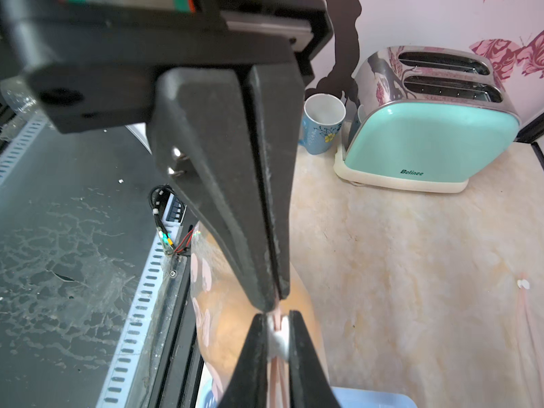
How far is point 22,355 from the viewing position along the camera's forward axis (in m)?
0.35

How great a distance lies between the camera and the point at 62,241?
16.63 inches

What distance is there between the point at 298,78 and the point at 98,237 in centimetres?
48.5

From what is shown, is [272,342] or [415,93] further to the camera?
[415,93]

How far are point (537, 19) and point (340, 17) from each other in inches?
13.77

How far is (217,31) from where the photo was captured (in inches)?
2.64

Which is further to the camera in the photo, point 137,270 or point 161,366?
point 137,270

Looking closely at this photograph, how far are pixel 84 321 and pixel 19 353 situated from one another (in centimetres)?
8.5

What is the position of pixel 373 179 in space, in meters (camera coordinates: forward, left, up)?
(0.461, -0.208, 0.049)

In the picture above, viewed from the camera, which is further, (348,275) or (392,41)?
(392,41)

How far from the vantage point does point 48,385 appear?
1.107 ft

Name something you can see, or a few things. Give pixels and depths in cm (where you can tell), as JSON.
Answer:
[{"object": "mug", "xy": [324, 123]}, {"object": "white zipper slider", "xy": [277, 341], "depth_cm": 8.6}]

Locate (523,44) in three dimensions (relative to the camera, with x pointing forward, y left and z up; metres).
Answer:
(0.423, -0.493, 0.291)

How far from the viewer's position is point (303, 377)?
0.209ft

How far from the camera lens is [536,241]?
1.452 ft

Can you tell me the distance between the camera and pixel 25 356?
0.35 meters

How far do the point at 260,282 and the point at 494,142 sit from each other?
0.47 metres

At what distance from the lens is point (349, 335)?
37.1cm
